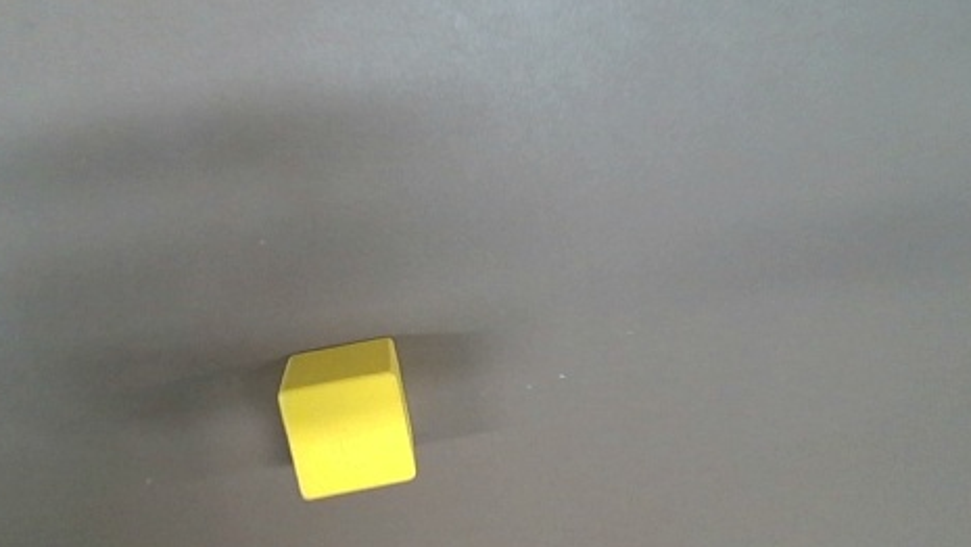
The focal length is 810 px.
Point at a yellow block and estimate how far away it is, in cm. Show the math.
Position in the image: (339, 397)
Opposite edges: (331, 349), (359, 488)
Apparent span = √((359 - 331)² + (488 - 349)²) = 142 px
Actual span ≈ 6.5 cm
Depth = focal length · actual span / apparent span = 810 · 6.5 / 142 = 37.1 cm
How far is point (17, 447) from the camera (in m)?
0.389
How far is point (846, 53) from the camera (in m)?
0.362
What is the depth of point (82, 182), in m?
0.361
